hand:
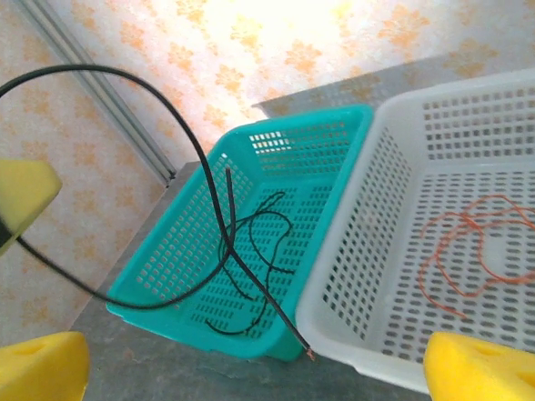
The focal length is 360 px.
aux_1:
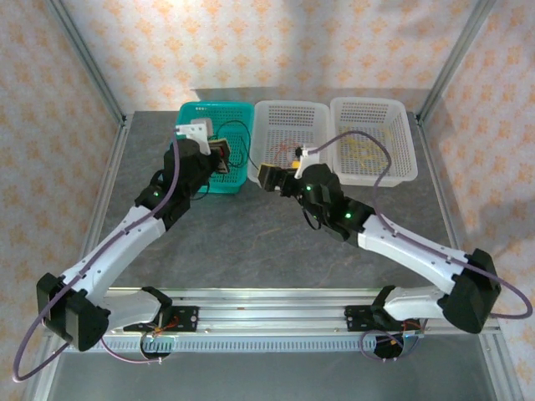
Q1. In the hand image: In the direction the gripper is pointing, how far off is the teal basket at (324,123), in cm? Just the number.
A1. 43.6

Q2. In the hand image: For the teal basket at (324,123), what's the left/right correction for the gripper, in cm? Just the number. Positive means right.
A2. 9.6

